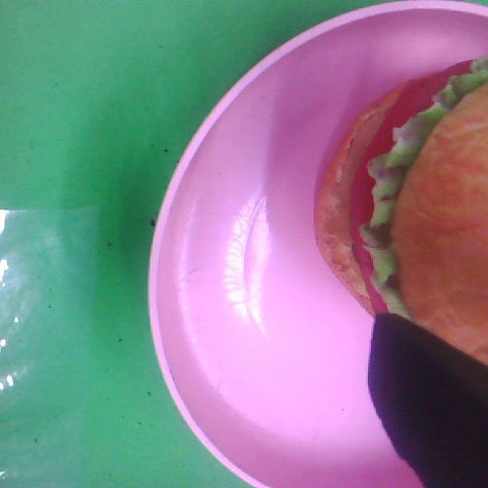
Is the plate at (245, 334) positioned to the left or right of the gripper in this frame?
right

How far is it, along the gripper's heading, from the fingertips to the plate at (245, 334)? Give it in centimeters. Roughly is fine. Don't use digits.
nine centimetres

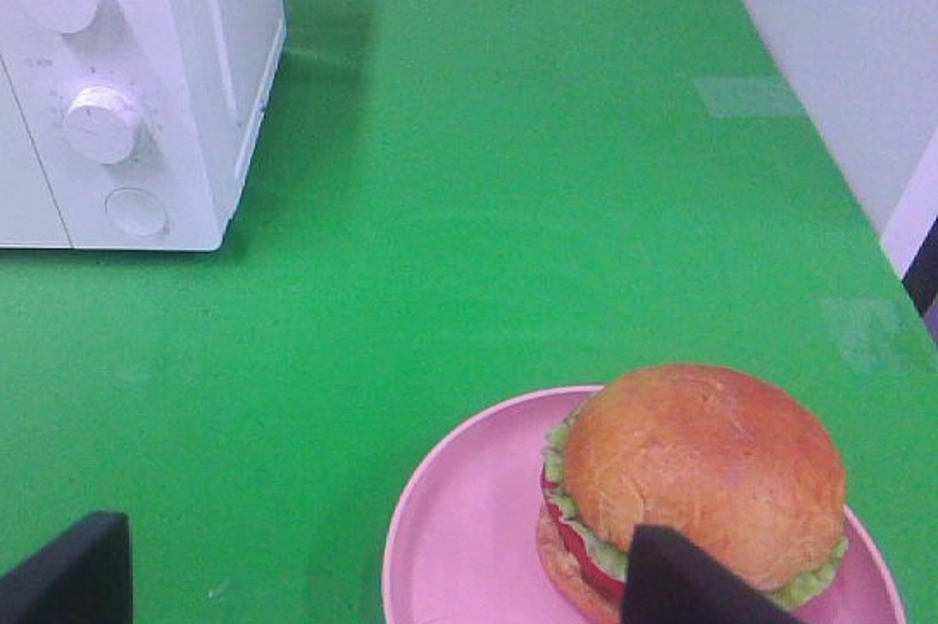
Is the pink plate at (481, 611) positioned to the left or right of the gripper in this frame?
right

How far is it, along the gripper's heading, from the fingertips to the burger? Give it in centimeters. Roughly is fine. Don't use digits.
seventeen centimetres

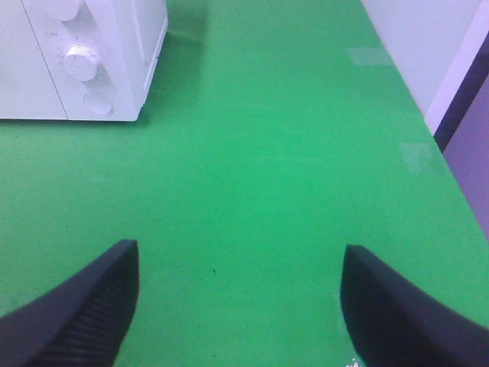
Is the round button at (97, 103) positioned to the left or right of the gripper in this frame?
left

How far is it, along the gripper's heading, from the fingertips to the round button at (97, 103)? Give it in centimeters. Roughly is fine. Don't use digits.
thirty-nine centimetres

